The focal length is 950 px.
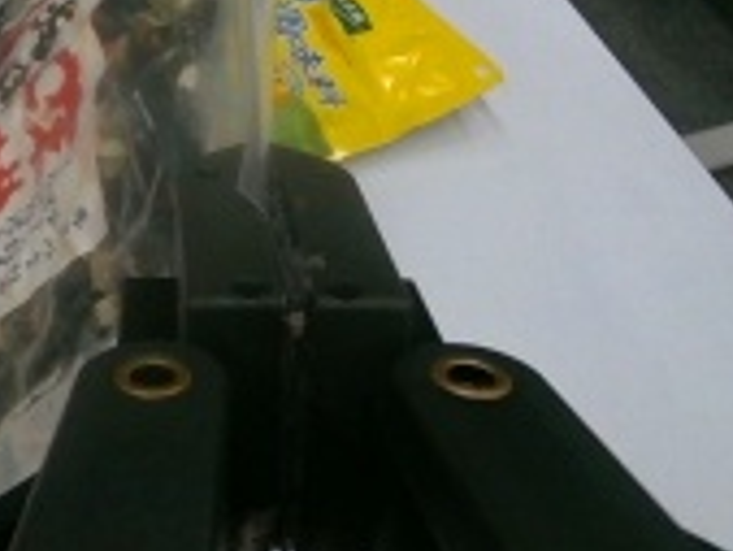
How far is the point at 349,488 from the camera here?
0.085 meters

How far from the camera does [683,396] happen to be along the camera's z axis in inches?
18.00

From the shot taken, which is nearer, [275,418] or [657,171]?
[275,418]

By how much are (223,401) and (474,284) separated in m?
0.366

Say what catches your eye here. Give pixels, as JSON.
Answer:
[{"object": "bag", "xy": [6, 210]}]

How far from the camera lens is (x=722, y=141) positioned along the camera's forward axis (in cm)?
169.3

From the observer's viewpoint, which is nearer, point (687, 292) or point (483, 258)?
point (483, 258)

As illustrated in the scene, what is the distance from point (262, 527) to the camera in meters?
0.084

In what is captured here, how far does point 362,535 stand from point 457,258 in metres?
0.351

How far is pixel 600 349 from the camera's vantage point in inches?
17.62

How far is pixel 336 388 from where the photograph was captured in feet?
0.269

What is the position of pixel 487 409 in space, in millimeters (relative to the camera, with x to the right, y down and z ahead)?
(8, 10, 74)

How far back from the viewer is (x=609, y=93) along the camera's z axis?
547 mm

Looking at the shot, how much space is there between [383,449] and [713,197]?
0.496 metres

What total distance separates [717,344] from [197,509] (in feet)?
1.503

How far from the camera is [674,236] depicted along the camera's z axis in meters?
0.511

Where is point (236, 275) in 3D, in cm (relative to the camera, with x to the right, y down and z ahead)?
(-1.1, 0.0, 8.2)

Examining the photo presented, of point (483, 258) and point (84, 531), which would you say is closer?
point (84, 531)
